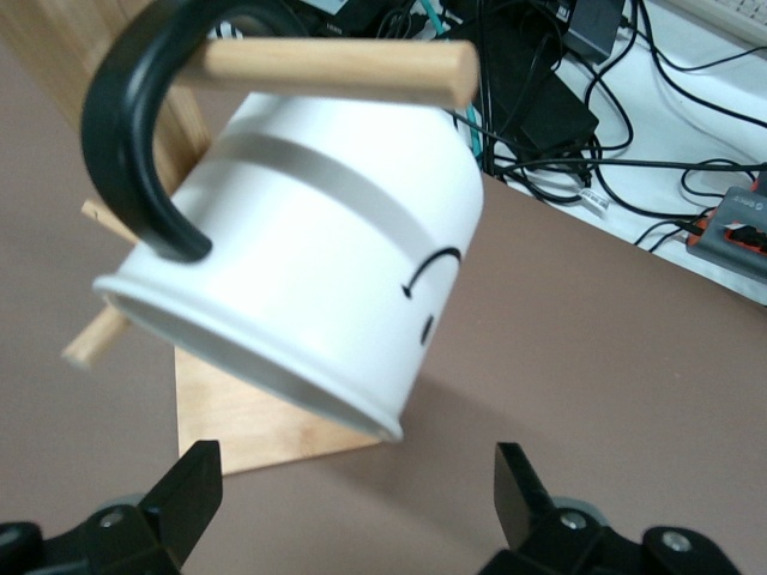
Under 2in from my fingertips to the wooden stand seen at (60, 38)?
=> No.
